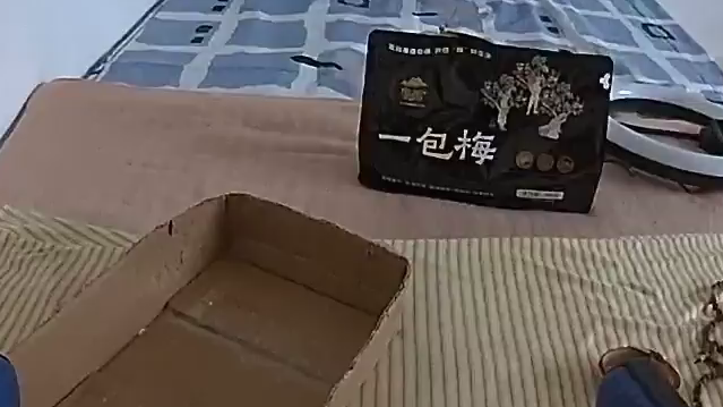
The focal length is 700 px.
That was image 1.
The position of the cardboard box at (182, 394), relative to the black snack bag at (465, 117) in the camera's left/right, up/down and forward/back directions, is 23.2 centimeters left, 19.4 centimeters down and 20.0 centimeters back.
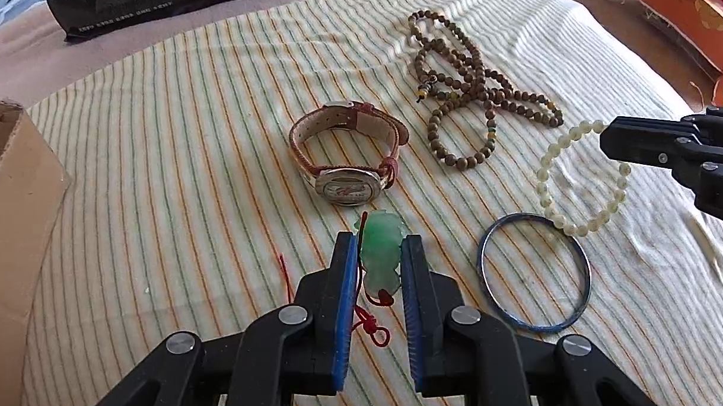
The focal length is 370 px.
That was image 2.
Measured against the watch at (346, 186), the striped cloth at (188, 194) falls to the left in the image.
